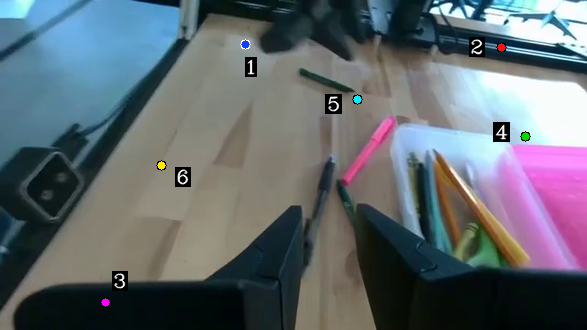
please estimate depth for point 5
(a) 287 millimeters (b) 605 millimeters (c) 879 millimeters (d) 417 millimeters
(d) 417 millimeters

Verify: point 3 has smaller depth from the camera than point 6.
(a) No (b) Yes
(b) Yes

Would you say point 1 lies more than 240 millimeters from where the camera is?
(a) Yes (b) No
(a) Yes

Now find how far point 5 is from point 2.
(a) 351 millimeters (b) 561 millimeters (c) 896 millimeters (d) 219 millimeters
(a) 351 millimeters

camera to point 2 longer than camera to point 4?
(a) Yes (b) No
(a) Yes

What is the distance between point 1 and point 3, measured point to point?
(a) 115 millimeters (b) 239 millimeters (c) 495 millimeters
(c) 495 millimeters

